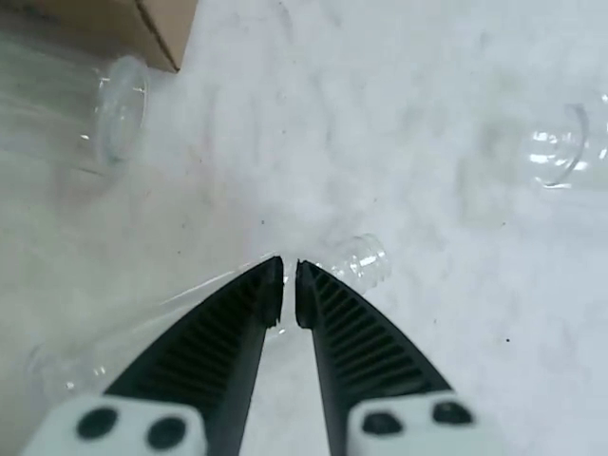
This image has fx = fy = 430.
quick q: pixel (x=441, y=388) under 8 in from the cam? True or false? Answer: True
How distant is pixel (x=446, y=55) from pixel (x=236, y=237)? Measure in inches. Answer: ~4.3 in
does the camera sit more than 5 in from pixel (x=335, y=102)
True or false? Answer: True
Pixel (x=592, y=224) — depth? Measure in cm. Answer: ~17.4 cm
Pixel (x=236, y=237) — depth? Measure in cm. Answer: ~16.1 cm
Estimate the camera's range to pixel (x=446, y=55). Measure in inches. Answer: ~6.7 in
